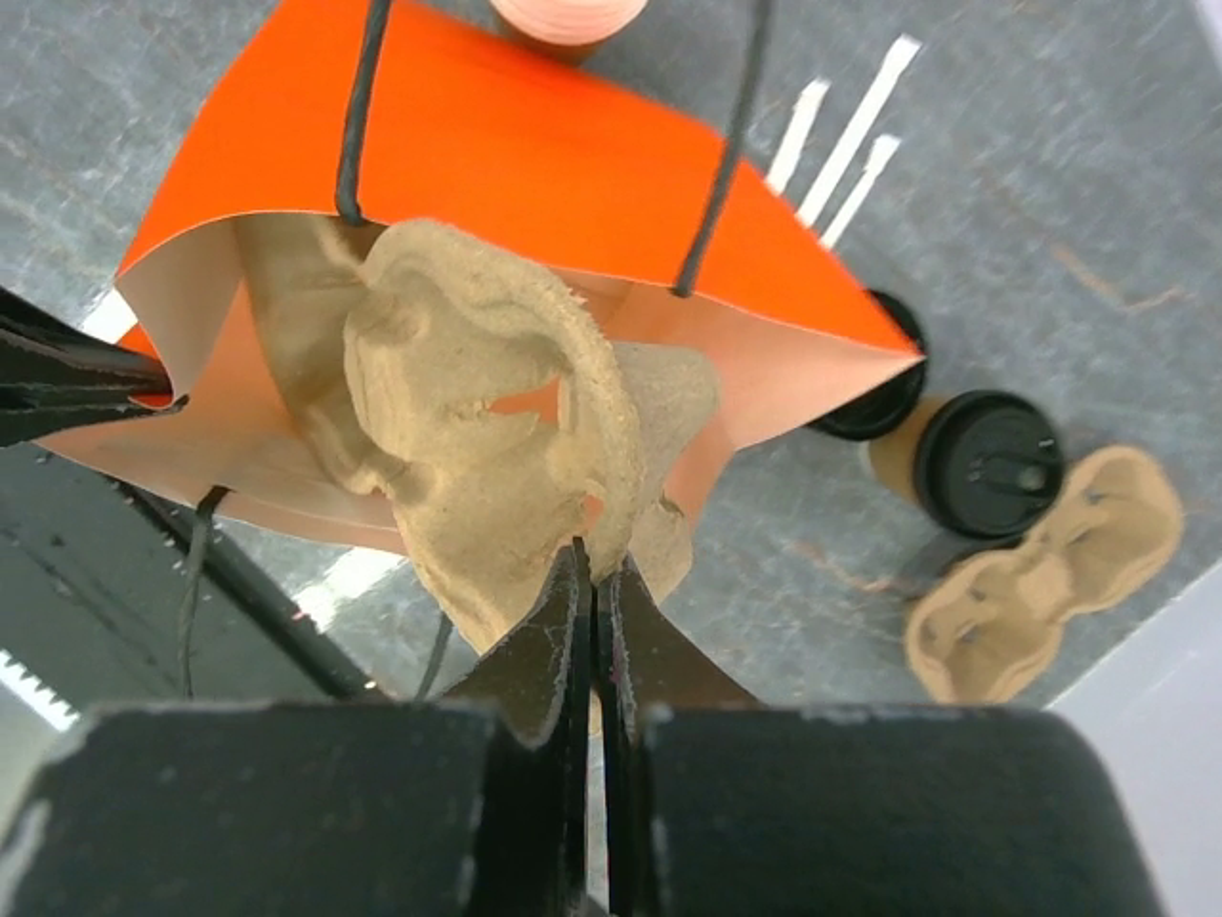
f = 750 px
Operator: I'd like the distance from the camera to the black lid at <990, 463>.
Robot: 41.0 cm
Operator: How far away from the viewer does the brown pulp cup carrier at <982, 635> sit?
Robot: 53.9 cm
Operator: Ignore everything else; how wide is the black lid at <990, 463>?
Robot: 8.1 cm
